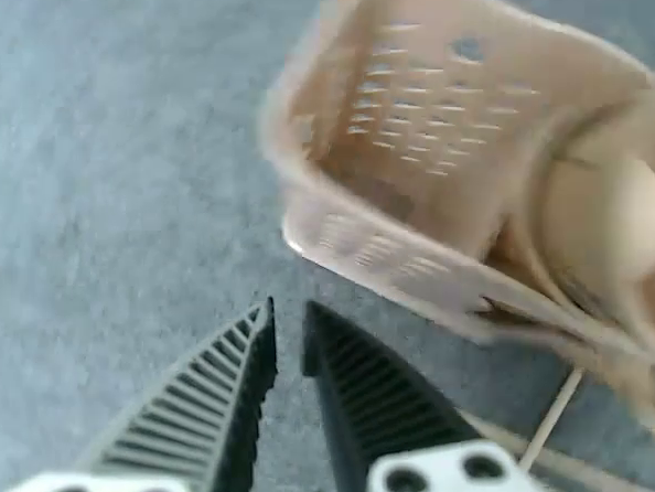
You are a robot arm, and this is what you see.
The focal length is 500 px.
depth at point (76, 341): 26.6 centimetres
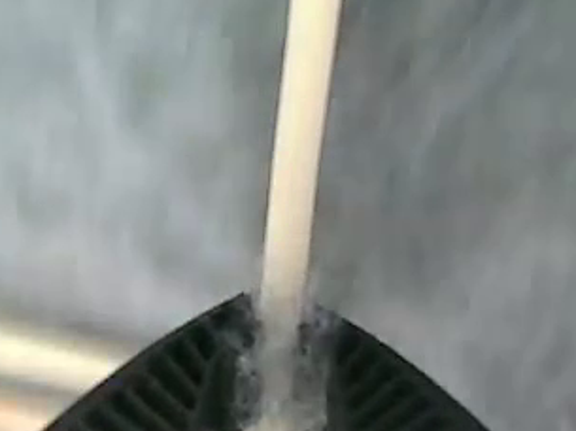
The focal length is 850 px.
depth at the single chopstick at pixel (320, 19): 10.7 centimetres
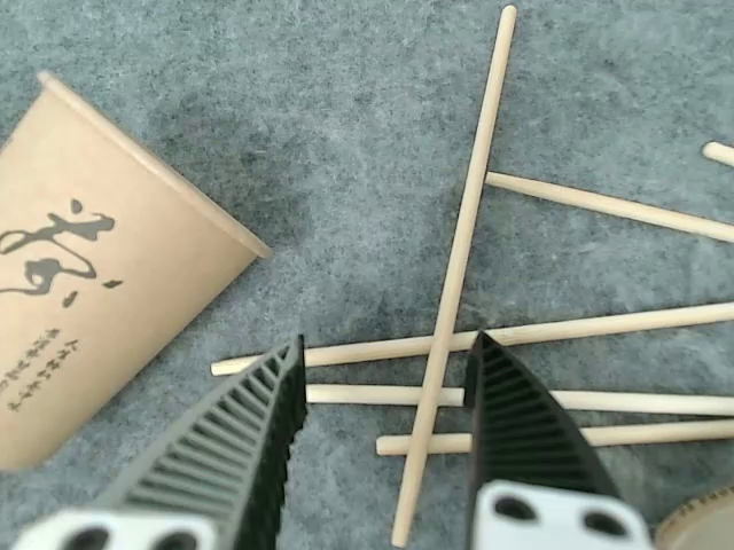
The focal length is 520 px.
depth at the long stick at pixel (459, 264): 17.5 centimetres
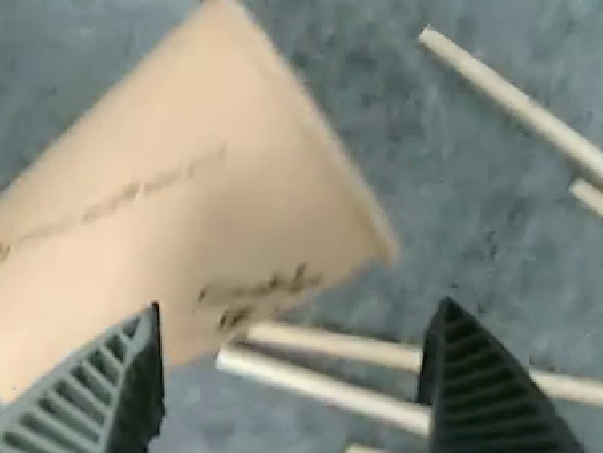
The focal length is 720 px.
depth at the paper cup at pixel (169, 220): 14.3 centimetres
